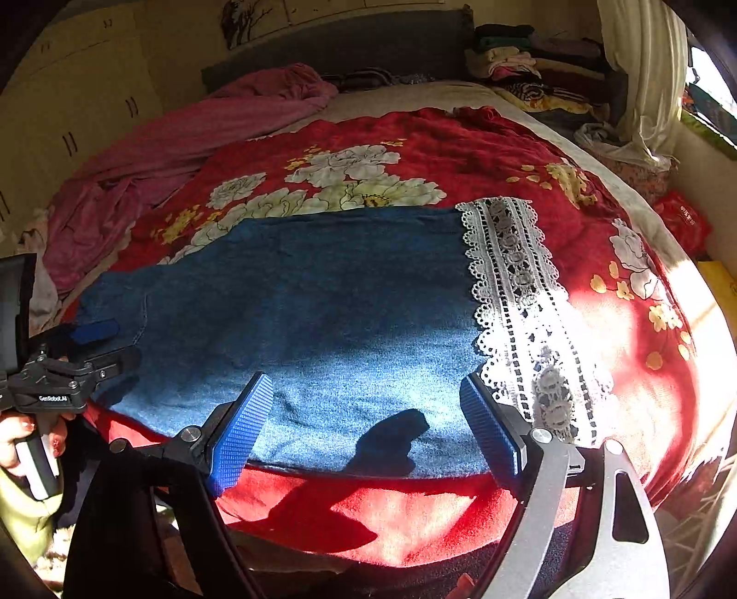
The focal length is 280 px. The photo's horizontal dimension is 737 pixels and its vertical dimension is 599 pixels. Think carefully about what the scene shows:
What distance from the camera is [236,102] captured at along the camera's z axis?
27.06 inches

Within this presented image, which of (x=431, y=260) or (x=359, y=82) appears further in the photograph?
(x=359, y=82)

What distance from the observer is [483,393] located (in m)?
0.09

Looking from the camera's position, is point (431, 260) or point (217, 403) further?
point (431, 260)

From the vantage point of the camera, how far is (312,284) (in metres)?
0.20

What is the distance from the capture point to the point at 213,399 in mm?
158

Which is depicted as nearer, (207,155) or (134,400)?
(134,400)

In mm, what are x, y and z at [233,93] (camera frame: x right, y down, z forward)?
(-564, -892, 858)

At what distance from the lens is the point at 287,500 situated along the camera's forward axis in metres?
0.13

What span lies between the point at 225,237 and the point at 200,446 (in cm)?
25.0

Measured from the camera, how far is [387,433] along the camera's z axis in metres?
0.13

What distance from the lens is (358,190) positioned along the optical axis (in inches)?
12.65

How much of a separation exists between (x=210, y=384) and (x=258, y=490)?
77mm

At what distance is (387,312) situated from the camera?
177 mm

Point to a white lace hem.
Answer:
(520, 286)

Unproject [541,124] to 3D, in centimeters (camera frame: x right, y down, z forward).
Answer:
(47.9, -48.6, 54.6)

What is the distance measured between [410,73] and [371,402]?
82.35 inches

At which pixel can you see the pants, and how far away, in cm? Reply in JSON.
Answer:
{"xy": [322, 286], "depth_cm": 20.1}

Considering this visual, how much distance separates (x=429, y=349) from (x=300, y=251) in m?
0.14
